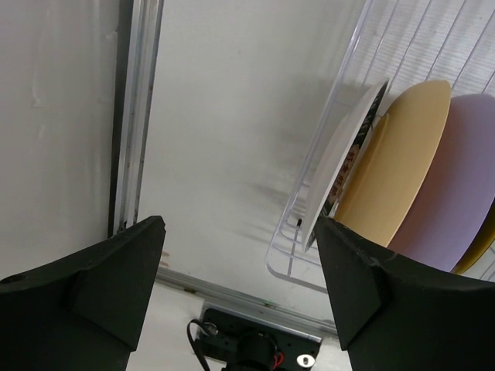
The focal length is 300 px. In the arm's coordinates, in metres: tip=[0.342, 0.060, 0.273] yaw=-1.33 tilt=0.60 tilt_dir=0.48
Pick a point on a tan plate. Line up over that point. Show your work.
Tan plate: pixel (384, 185)
Spot straight below the gripper: (277, 142)
Gap right in the image ≈ 0.087 m
Gap up in the image ≈ -0.001 m
Image right, in the arm's axes = (cos(yaw), sin(yaw)) = (cos(-1.33), sin(-1.33)) = (0.238, -0.971)
Image up, in the arm's axes = (-sin(yaw), cos(yaw)) = (0.971, 0.238)
Move = gap right · image right + gap up · image up = 0.087 · (0.238, -0.971) + (-0.001) · (0.971, 0.238) = (0.020, -0.085) m
Target = tip + move = (0.342, 0.060) + (0.020, -0.085) = (0.362, -0.025) m
Length of the move = √(0.020² + (-0.085)²) = 0.087 m
Lined up before moving (within 0.02 m)? 0.087 ≥ 0.02, so no
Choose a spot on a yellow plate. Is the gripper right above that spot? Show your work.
Yellow plate: pixel (483, 239)
Spot straight below the gripper: (277, 142)
Gap right in the image ≈ 0.191 m
Gap up in the image ≈ -0.061 m
Image right, in the arm's axes = (cos(yaw), sin(yaw)) = (cos(-1.33), sin(-1.33)) = (0.238, -0.971)
Image up, in the arm's axes = (-sin(yaw), cos(yaw)) = (0.971, 0.238)
Move = gap right · image right + gap up · image up = 0.191 · (0.238, -0.971) + (-0.061) · (0.971, 0.238) = (-0.014, -0.200) m
Target = tip + move = (0.342, 0.060) + (-0.014, -0.200) = (0.328, -0.140) m
Length of the move = √((-0.014)² + (-0.200)²) = 0.200 m
Lined up (within 0.02 m)? 0.200 ≥ 0.02, so no
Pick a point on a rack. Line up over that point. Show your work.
Rack: pixel (410, 42)
Spot straight below the gripper: (277, 142)
Gap right in the image ≈ 0.146 m
Gap up in the image ≈ 0.116 m
Image right, in the arm's axes = (cos(yaw), sin(yaw)) = (cos(-1.33), sin(-1.33)) = (0.238, -0.971)
Image up, in the arm's axes = (-sin(yaw), cos(yaw)) = (0.971, 0.238)
Move = gap right · image right + gap up · image up = 0.146 · (0.238, -0.971) + 0.116 · (0.971, 0.238) = (0.147, -0.114) m
Target = tip + move = (0.342, 0.060) + (0.147, -0.114) = (0.489, -0.054) m
Length of the move = √(0.147² + (-0.114)²) = 0.186 m
Lined up before moving (within 0.02 m)? 0.186 ≥ 0.02, so no
